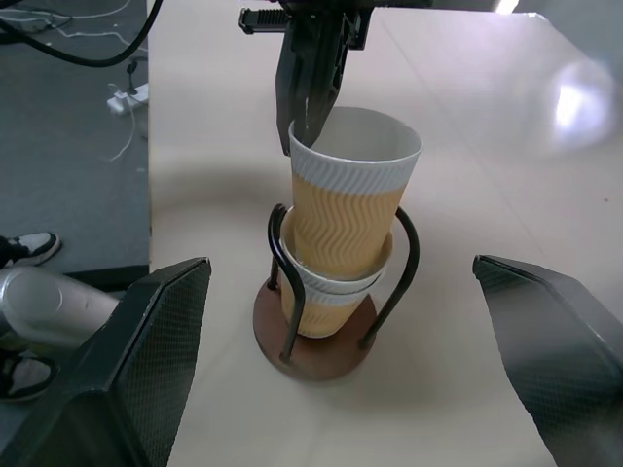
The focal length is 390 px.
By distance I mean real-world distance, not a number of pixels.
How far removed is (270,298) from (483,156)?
0.340 meters

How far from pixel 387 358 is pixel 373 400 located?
0.115ft

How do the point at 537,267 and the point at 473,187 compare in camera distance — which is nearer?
the point at 537,267

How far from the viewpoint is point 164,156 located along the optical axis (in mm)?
413

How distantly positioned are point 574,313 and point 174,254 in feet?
1.048

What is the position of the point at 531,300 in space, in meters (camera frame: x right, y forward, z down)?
(0.046, 0.078, 0.014)

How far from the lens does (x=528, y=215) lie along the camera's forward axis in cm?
43.5

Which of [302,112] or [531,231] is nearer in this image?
[302,112]

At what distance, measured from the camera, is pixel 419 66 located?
0.600 metres

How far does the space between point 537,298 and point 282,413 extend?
23.8cm

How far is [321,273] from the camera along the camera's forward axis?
22.6cm

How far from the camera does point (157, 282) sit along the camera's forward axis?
7.8cm

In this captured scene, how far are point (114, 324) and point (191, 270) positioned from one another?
24mm

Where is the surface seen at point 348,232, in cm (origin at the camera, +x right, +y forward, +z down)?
(2.2, 19.7, -0.1)

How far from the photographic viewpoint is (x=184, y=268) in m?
0.088

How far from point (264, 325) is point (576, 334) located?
0.260 m

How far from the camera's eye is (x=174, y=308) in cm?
7.7

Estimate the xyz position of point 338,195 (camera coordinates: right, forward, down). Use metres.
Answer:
(0.015, 0.181, -0.018)

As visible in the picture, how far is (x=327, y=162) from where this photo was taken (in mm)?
171

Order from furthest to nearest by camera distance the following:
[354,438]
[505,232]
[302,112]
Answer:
[505,232], [354,438], [302,112]

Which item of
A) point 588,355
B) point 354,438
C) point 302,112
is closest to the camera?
point 588,355

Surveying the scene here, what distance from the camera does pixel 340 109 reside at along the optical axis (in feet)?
0.702

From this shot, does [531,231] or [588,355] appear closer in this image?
[588,355]
